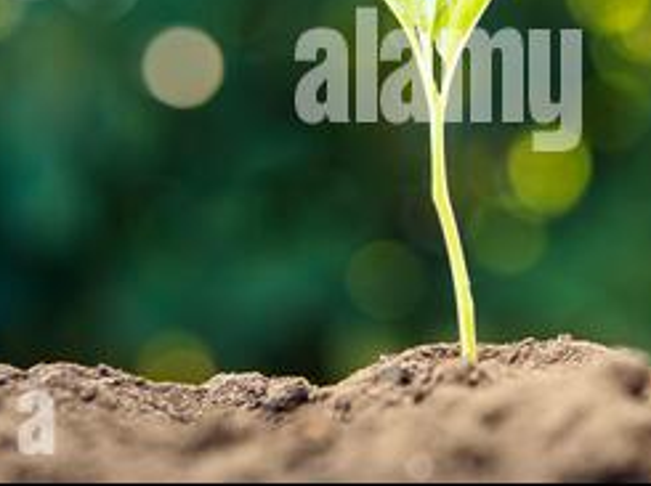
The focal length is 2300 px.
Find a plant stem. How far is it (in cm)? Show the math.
Location: (450, 227)
Opposite edges: (431, 94), (471, 362)
Size in pixels = √((471 − 431)² + (362 − 94)²) = 271 px
Real size ≈ 4.7 cm
Distance = focal length × real size ÷ size in pixels = 2300 × 4.7 ÷ 271 = 39.9 cm
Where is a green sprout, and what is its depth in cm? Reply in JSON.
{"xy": [426, 25], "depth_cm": 39.7}
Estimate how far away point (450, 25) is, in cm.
39.7
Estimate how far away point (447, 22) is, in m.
0.397
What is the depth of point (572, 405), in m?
0.346
